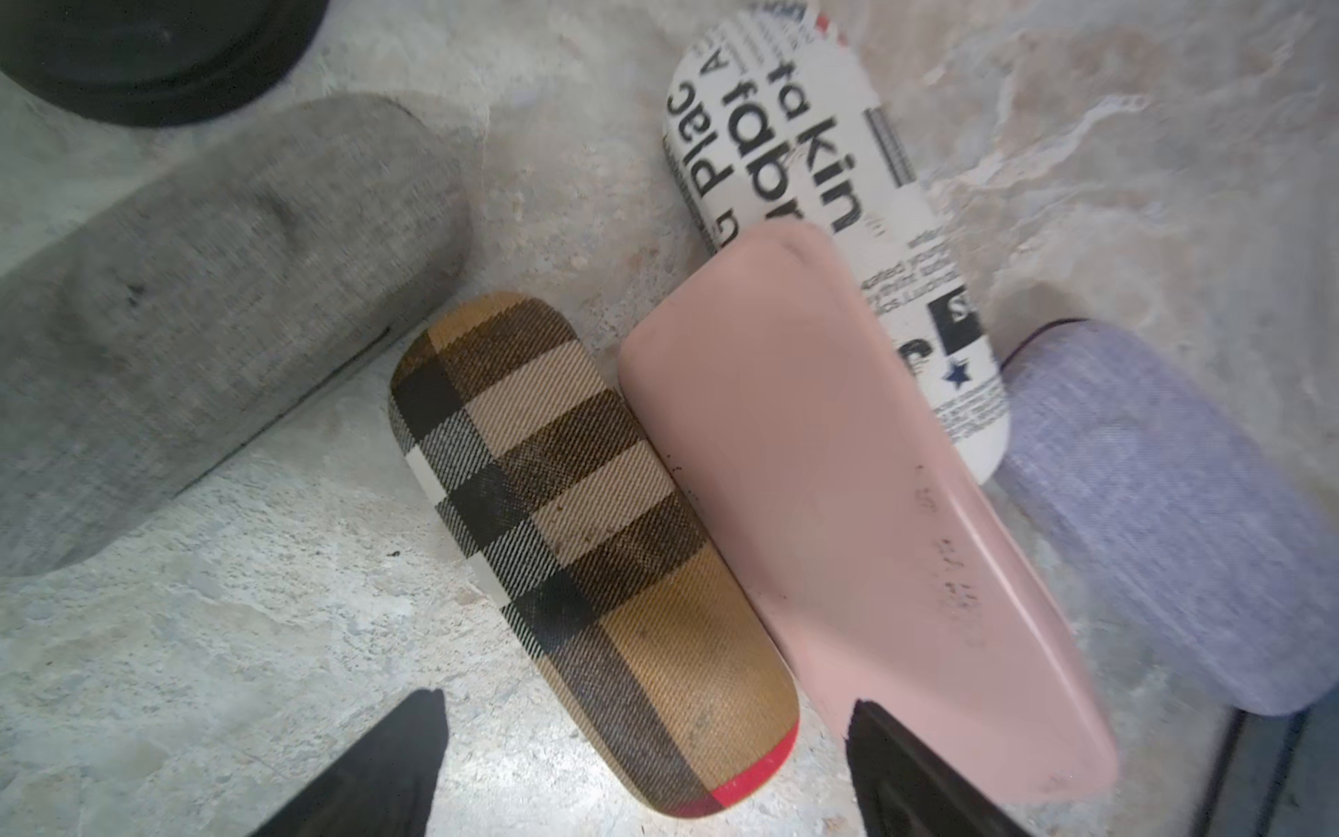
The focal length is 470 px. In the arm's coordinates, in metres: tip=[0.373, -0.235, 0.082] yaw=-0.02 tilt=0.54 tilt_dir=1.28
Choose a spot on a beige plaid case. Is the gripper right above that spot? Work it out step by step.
Beige plaid case: at (595, 549)
Where the gripper would land: (632, 642)
Gap right in the picture ≈ -0.010 m
Gap up in the picture ≈ 0.024 m
Picture right, in the arm's axes = (cos(yaw), sin(yaw)) = (cos(-0.02), sin(-0.02)) = (1.000, -0.020)
Picture up, in the arm's axes = (-sin(yaw), cos(yaw)) = (0.020, 1.000)
Move = gap right · picture right + gap up · picture up = -0.010 · (1.000, -0.020) + 0.024 · (0.020, 1.000) = (-0.010, 0.024) m
Target = tip + move = (0.373, -0.235) + (-0.010, 0.024) = (0.363, -0.211) m
Length of the move = √((-0.010)² + 0.024²) = 0.026 m
Lined up (within 0.02 m)? 0.026 ≥ 0.02, so no
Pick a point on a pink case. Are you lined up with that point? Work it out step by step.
Pink case: at (855, 522)
Where the gripper would land: (632, 642)
Gap right in the picture ≈ 0.057 m
Gap up in the picture ≈ 0.030 m
Picture right, in the arm's axes = (cos(yaw), sin(yaw)) = (cos(-0.02), sin(-0.02)) = (1.000, -0.020)
Picture up, in the arm's axes = (-sin(yaw), cos(yaw)) = (0.020, 1.000)
Move = gap right · picture right + gap up · picture up = 0.057 · (1.000, -0.020) + 0.030 · (0.020, 1.000) = (0.058, 0.029) m
Target = tip + move = (0.373, -0.235) + (0.058, 0.029) = (0.431, -0.206) m
Length of the move = √(0.058² + 0.029²) = 0.065 m
Lined up (within 0.02 m)? 0.065 ≥ 0.02, so no
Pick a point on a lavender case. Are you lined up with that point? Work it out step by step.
Lavender case: at (1173, 522)
Where the gripper would land: (632, 642)
Gap right in the picture ≈ 0.186 m
Gap up in the picture ≈ 0.026 m
Picture right, in the arm's axes = (cos(yaw), sin(yaw)) = (cos(-0.02), sin(-0.02)) = (1.000, -0.020)
Picture up, in the arm's axes = (-sin(yaw), cos(yaw)) = (0.020, 1.000)
Move = gap right · picture right + gap up · picture up = 0.186 · (1.000, -0.020) + 0.026 · (0.020, 1.000) = (0.187, 0.022) m
Target = tip + move = (0.373, -0.235) + (0.187, 0.022) = (0.560, -0.213) m
Length of the move = √(0.187² + 0.022²) = 0.188 m
Lined up (within 0.02 m)? 0.188 ≥ 0.02, so no
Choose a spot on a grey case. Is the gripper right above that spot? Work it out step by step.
Grey case: at (203, 319)
Where the gripper would land: (632, 642)
Gap right in the picture ≈ -0.110 m
Gap up in the picture ≈ 0.081 m
Picture right, in the arm's axes = (cos(yaw), sin(yaw)) = (cos(-0.02), sin(-0.02)) = (1.000, -0.020)
Picture up, in the arm's axes = (-sin(yaw), cos(yaw)) = (0.020, 1.000)
Move = gap right · picture right + gap up · picture up = -0.110 · (1.000, -0.020) + 0.081 · (0.020, 1.000) = (-0.108, 0.083) m
Target = tip + move = (0.373, -0.235) + (-0.108, 0.083) = (0.265, -0.152) m
Length of the move = √((-0.108)² + 0.083²) = 0.136 m
Lined up (within 0.02 m)? 0.136 ≥ 0.02, so no
